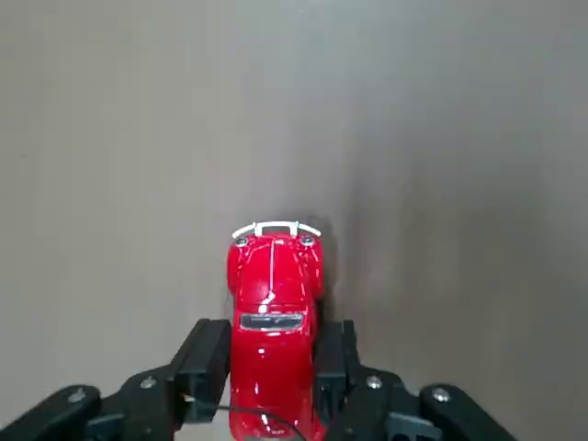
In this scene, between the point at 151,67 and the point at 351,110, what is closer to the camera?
the point at 351,110

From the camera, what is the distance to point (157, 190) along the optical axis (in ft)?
0.656

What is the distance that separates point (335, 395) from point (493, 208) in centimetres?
12.0

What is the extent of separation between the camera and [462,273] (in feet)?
0.567

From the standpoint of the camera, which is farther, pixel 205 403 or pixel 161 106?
pixel 161 106

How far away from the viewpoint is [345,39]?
0.184m

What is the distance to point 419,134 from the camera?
177 millimetres

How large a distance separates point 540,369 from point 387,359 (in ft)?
0.236

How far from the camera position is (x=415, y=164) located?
177mm

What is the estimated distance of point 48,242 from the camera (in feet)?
0.693

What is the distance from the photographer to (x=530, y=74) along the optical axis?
0.169 m

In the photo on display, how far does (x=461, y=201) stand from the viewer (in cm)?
17.3

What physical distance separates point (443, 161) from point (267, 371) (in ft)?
0.417

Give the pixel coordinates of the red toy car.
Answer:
[273, 302]

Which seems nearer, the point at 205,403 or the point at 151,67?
the point at 205,403

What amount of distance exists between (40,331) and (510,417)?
260 millimetres

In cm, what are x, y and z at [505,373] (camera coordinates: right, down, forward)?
(10.1, 7.2, 17.1)

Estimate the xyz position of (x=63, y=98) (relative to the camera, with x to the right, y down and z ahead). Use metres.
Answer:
(-0.140, -0.076, 0.212)
